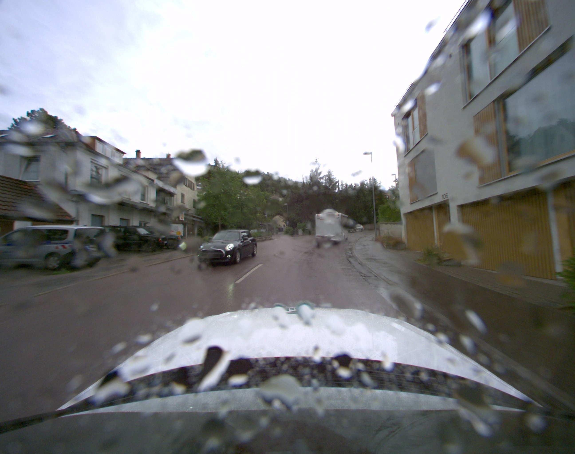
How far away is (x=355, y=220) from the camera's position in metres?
46.7

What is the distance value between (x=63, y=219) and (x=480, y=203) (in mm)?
20728

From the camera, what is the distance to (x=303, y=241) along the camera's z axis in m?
21.1

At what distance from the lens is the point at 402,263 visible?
8621 mm

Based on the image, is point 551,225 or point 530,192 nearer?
point 551,225

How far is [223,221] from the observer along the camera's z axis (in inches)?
1306

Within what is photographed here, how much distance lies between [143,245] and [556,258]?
1866 centimetres

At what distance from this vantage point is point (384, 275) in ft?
22.2

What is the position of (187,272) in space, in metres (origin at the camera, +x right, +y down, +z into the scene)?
(-3.61, 1.59, 7.45)

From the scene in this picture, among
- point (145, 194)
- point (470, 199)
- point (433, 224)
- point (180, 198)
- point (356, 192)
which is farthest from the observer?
point (356, 192)

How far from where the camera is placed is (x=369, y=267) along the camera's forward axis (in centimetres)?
812

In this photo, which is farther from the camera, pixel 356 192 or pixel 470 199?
pixel 356 192

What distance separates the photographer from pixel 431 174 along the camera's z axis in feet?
33.3

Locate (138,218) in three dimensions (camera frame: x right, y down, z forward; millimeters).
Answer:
(-14273, -658, 20053)

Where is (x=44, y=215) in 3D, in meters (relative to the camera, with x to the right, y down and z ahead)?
(-13.78, -0.56, 11.98)

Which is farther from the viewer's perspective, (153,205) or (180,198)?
(180,198)

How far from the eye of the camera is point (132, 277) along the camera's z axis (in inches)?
259

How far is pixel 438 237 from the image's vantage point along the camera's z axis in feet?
33.9

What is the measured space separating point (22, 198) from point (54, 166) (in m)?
2.34

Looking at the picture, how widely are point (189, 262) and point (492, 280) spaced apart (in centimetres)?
1025

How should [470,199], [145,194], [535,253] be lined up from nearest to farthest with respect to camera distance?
[535,253]
[470,199]
[145,194]

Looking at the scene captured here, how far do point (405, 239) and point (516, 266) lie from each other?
7161mm

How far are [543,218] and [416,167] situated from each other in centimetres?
675
